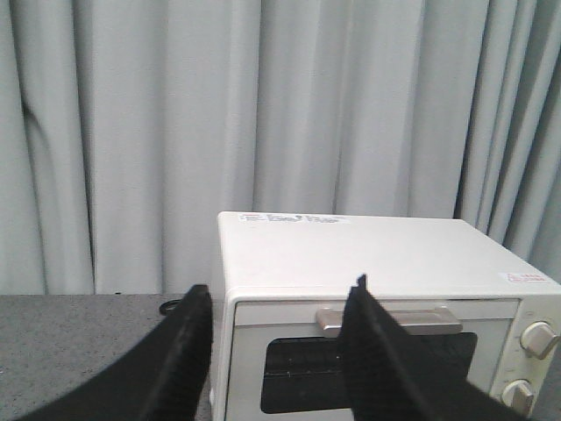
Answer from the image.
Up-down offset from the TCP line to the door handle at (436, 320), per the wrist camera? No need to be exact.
17 centimeters down

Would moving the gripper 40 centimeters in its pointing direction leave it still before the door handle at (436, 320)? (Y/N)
N

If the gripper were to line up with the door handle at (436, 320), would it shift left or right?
Right

